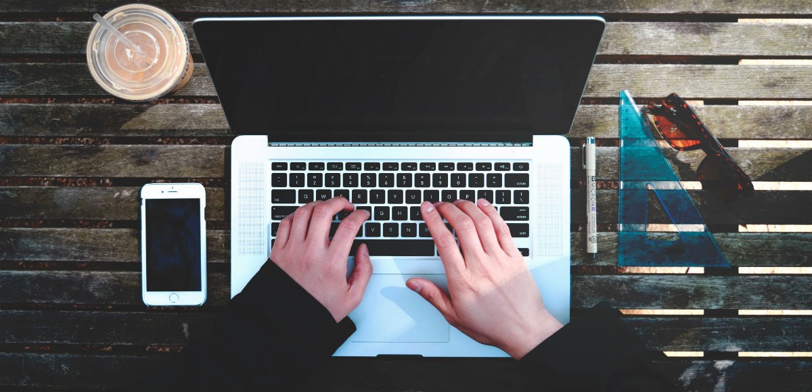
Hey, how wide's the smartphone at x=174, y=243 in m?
0.070 m
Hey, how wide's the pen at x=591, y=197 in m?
0.011 m
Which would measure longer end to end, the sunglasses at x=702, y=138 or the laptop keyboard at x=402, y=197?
The laptop keyboard
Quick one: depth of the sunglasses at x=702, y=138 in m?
0.562 m
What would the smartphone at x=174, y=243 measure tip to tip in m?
0.135 m
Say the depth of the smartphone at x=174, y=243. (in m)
0.557 m
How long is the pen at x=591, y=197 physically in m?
0.131 m
